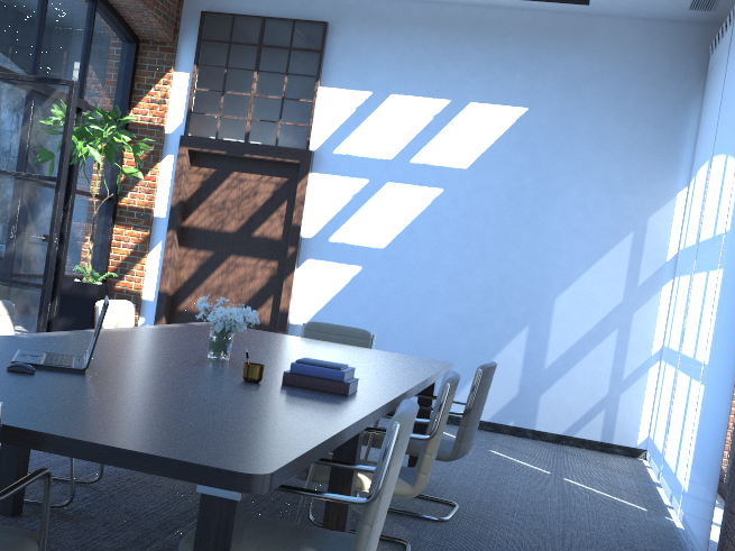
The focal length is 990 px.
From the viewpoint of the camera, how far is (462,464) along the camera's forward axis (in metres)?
7.57

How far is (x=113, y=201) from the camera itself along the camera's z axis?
1013cm

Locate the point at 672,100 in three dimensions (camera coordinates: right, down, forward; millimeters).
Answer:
(2772, -1591, 9261)

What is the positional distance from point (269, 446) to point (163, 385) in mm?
993

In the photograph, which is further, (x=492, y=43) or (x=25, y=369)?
(x=492, y=43)

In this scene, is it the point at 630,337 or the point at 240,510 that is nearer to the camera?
the point at 240,510

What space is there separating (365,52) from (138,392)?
6.91 m

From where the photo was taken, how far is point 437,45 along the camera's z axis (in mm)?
9674

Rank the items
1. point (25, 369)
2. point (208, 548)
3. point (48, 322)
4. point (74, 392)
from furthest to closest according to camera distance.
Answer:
point (48, 322) > point (25, 369) > point (74, 392) > point (208, 548)

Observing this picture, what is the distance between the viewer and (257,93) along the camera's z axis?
32.7 ft

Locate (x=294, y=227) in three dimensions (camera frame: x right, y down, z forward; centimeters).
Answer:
(-72, -48, 981)

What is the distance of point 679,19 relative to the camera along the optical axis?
9214 millimetres

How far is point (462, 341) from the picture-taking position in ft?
31.4

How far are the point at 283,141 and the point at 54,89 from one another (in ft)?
9.17

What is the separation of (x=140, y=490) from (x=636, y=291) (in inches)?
218

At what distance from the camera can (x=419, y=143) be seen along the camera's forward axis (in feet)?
31.8

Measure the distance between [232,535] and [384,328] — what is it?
7205mm

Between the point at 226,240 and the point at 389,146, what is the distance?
6.30 ft

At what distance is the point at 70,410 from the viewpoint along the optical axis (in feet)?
9.53

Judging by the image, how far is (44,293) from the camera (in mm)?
7521

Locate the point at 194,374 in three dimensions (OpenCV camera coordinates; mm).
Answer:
(-729, 417, 4154)

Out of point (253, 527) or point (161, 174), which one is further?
point (161, 174)

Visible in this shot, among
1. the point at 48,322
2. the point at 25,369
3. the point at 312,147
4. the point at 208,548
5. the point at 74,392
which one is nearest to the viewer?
the point at 208,548
